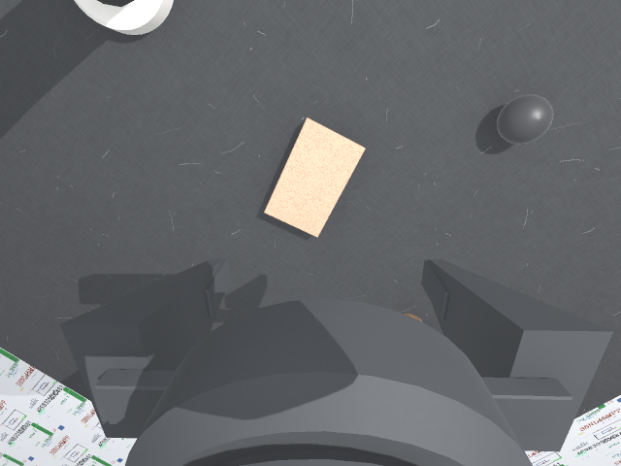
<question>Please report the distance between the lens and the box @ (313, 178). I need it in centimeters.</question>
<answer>I'd estimate 30.2 cm.</answer>
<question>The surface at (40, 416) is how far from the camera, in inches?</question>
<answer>Roughly 55.0 in.</answer>
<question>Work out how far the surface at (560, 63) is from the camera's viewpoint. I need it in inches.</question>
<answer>It's about 11.1 in away.</answer>
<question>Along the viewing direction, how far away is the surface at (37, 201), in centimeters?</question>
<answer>Depth: 34.4 cm.</answer>
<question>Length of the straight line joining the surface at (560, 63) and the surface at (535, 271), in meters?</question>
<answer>I'd say 0.221 m.</answer>
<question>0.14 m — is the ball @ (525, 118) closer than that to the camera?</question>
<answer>no</answer>
